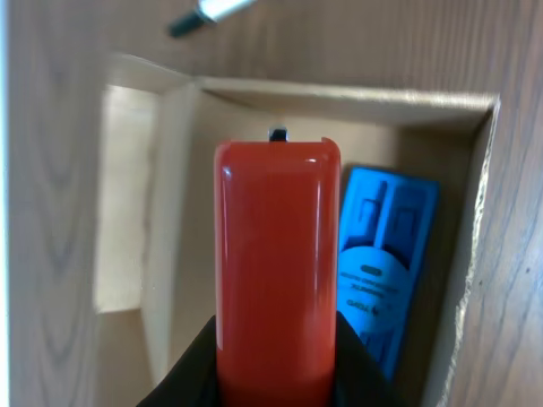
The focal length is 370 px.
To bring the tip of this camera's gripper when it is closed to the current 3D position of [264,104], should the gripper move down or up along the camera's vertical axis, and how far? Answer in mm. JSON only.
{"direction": "up", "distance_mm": 92}

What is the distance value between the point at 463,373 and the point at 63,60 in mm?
448

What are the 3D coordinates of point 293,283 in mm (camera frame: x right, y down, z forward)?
(4, 13, 62)

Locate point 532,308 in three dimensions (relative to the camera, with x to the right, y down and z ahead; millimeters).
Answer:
(153, 61, 214)

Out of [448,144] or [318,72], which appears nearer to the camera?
[448,144]

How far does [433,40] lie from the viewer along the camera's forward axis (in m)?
0.227

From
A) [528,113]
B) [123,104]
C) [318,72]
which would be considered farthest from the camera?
[123,104]

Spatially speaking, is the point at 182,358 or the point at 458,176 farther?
the point at 458,176

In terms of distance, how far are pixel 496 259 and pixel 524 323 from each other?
4.0cm

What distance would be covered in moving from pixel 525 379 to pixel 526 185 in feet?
0.378

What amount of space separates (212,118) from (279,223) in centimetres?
15.1

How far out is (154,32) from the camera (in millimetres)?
323

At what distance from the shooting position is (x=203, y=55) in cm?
30.2

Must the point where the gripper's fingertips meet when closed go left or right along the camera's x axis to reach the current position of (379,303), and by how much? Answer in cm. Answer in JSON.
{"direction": "right", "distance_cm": 6.7}

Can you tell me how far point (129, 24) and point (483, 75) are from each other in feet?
0.969

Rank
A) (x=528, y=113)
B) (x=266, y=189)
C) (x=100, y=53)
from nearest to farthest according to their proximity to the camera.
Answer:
(x=266, y=189)
(x=528, y=113)
(x=100, y=53)

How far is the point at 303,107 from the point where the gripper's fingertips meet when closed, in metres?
0.156

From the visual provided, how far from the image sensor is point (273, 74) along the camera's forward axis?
27.6cm

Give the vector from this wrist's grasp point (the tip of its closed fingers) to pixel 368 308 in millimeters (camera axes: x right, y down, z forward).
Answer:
(61, 31, 131)

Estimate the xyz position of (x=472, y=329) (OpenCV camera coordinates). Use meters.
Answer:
(0.125, 0.079, 0.228)

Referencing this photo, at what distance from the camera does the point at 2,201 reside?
438 millimetres

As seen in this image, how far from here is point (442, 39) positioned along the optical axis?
225mm

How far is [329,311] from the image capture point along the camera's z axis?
0.064 meters

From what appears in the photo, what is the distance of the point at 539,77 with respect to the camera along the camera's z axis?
0.675 ft

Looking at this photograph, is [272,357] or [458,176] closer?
[272,357]

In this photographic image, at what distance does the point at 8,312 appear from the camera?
0.450 metres

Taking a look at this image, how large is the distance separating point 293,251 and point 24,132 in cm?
46.0
